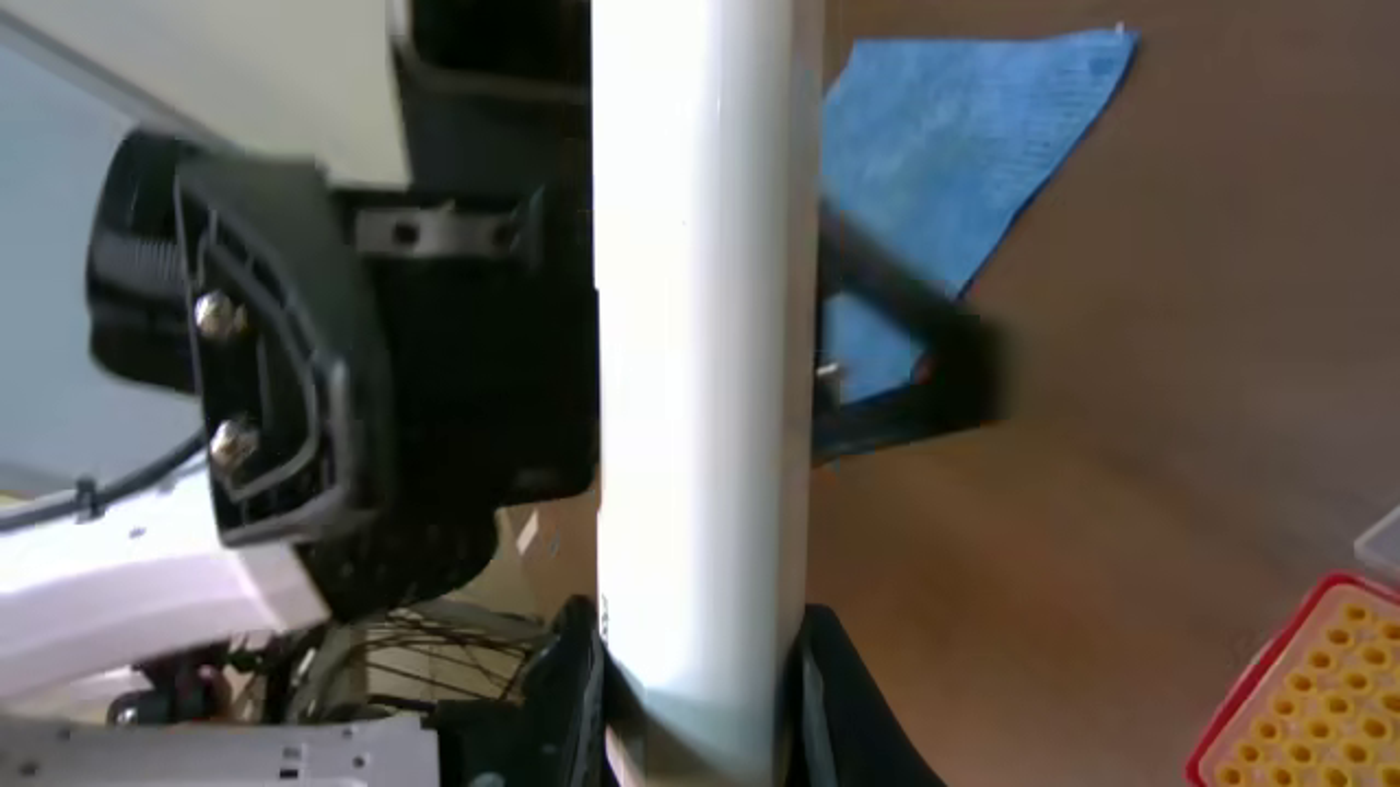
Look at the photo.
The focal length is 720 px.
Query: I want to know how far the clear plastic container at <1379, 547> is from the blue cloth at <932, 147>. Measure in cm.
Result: 38.4
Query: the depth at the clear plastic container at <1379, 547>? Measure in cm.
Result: 22.9
